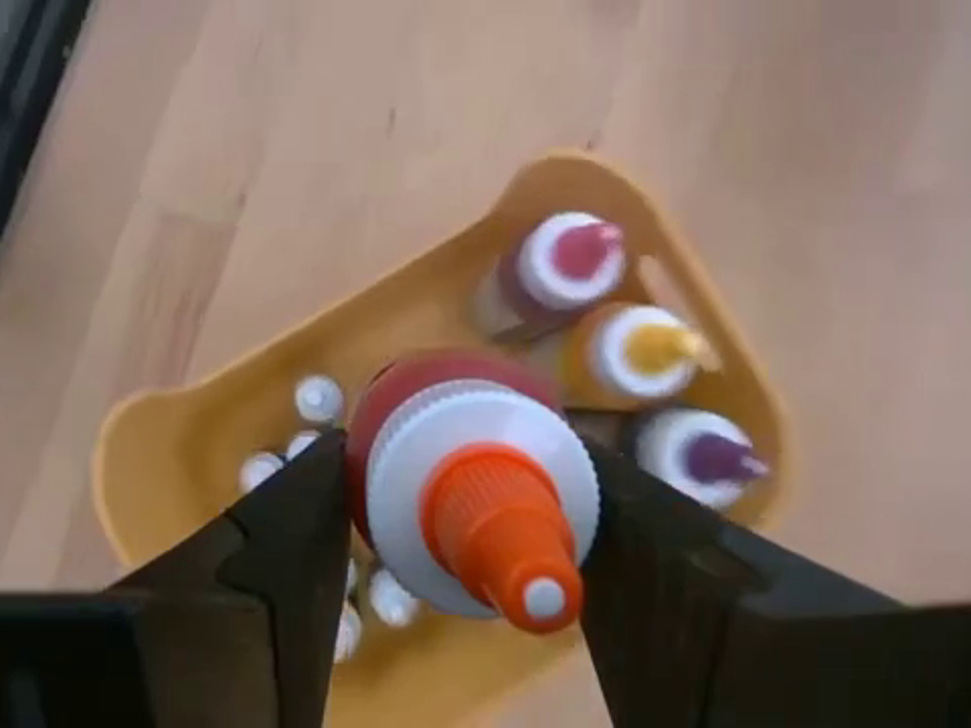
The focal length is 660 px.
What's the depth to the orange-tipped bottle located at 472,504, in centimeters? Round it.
approximately 7 centimeters
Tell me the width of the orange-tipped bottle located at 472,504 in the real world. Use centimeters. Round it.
approximately 3 centimeters
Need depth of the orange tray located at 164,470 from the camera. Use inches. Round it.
approximately 10 inches
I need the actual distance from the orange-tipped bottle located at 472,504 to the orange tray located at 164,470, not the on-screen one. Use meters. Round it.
approximately 0.20 meters
